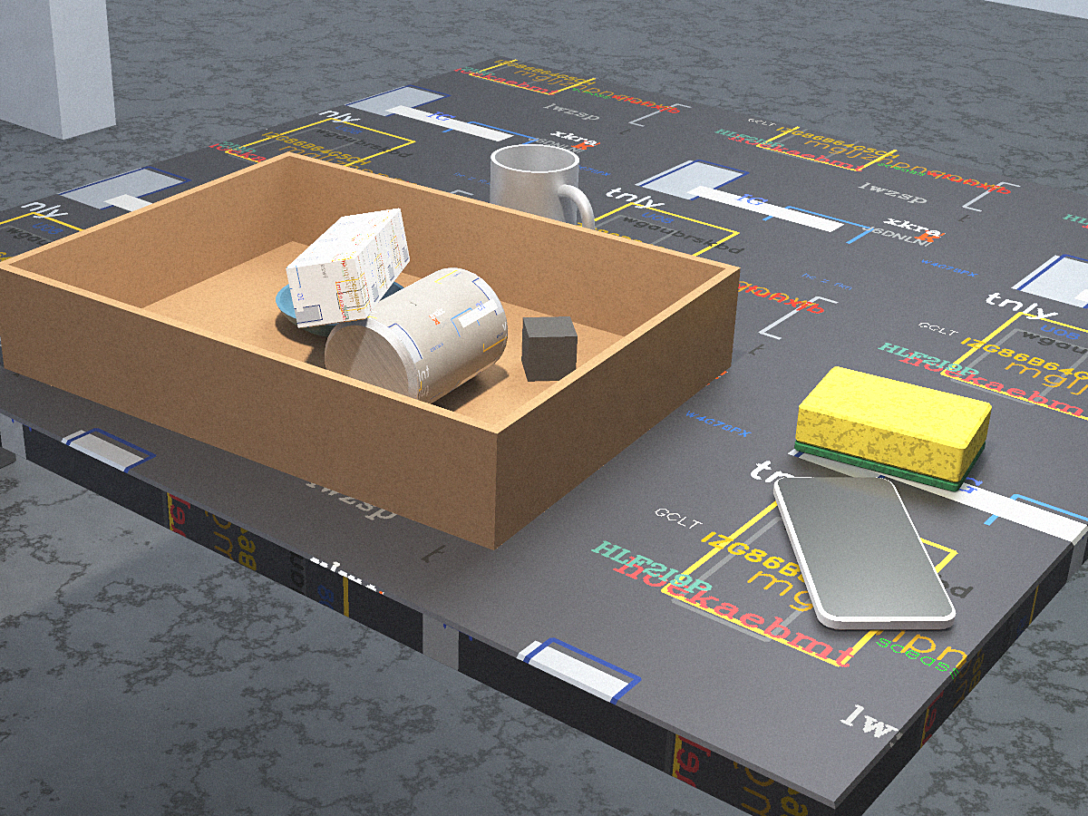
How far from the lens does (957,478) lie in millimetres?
1017

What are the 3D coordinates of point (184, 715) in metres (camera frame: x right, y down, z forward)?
(-0.422, 0.361, 1.952)

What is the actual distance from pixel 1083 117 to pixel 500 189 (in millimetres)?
3357

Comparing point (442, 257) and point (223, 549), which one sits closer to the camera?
point (223, 549)

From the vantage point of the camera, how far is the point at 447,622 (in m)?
0.879

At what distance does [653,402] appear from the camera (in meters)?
1.074

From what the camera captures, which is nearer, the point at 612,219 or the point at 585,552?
the point at 585,552

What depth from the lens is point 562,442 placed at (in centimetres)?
97.9

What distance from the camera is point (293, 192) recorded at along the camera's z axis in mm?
1326

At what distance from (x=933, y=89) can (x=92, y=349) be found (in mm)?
3723

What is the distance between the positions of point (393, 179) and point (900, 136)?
300.3cm

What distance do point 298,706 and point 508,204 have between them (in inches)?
35.56

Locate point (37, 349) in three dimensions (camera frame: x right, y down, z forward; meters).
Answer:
(-0.335, -0.039, 1.100)

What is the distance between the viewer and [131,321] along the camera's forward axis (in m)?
1.039

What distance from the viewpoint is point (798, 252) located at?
1.372m

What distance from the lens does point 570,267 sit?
1.205 metres

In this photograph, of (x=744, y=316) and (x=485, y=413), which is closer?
(x=485, y=413)

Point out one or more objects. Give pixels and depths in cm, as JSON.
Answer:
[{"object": "box", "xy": [348, 268], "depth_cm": 101.9}, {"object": "can", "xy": [423, 336], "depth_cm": 104.2}]
